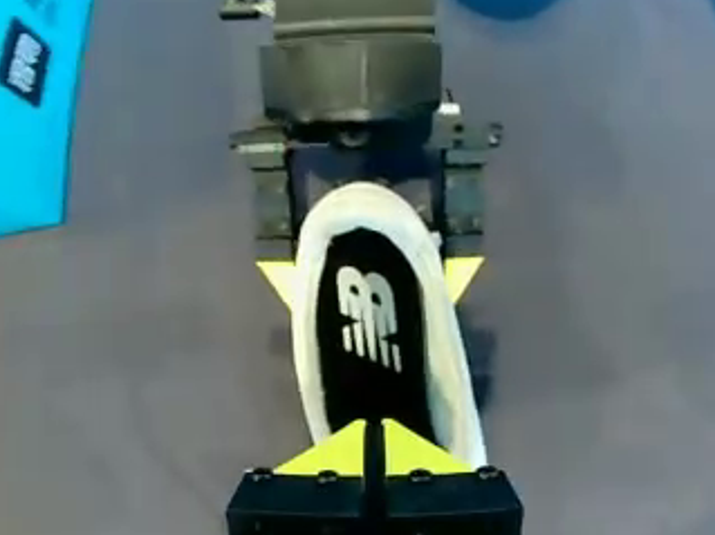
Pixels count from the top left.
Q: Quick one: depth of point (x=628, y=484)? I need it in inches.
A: About 10.7 inches.
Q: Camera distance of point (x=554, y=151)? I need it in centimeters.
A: About 29.8 centimeters.
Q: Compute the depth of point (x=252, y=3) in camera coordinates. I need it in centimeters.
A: About 20.3 centimeters.
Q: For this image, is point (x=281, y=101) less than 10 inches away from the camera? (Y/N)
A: Y.
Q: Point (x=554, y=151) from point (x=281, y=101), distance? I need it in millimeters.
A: About 219 millimeters.
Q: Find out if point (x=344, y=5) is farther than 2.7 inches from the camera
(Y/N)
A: Y.
